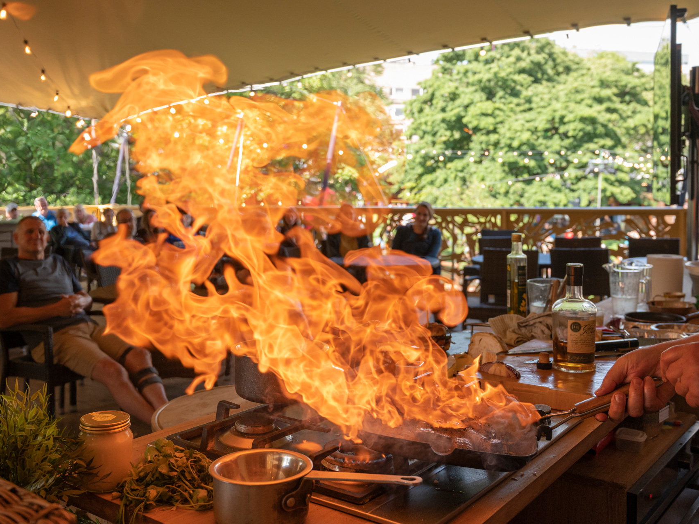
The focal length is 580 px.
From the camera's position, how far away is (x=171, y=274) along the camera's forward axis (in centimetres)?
427

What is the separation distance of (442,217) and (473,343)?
727 centimetres

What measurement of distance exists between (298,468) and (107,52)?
24.3 ft

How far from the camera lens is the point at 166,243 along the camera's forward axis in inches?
234

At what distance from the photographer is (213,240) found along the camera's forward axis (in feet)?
15.1

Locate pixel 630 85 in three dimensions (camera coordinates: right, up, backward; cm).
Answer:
(822, 516, -1712)

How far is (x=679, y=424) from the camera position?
1.89 metres

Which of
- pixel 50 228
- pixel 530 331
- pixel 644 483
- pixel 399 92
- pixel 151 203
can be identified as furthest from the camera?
pixel 399 92

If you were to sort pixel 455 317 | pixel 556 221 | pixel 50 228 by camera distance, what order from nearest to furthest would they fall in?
pixel 455 317 < pixel 50 228 < pixel 556 221

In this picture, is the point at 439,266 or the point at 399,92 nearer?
the point at 439,266

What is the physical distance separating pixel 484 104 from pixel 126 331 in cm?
1596

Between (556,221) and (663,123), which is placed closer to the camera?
(663,123)

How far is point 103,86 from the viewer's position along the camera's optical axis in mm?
7961

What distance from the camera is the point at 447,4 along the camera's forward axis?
580 centimetres

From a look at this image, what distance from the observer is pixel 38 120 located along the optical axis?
1743 centimetres

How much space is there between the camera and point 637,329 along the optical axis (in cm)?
217

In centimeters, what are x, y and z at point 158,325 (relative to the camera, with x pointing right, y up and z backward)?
(-102, -34, -307)

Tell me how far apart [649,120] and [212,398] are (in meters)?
18.2

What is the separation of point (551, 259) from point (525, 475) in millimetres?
4102

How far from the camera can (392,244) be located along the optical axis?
23.5ft

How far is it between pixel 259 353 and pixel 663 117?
204 inches

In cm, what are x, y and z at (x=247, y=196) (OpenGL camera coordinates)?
(-164, 106, -928)

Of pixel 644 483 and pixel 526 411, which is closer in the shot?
pixel 526 411
